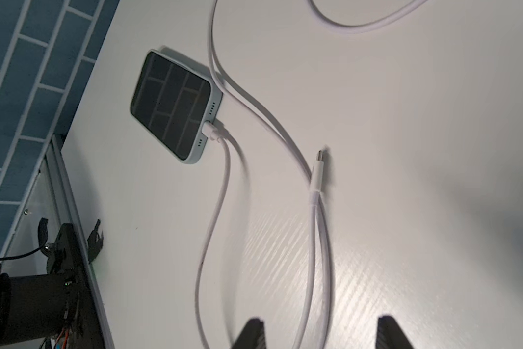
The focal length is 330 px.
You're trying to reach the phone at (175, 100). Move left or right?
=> left
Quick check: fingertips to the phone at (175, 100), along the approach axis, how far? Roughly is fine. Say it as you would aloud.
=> twenty-three centimetres
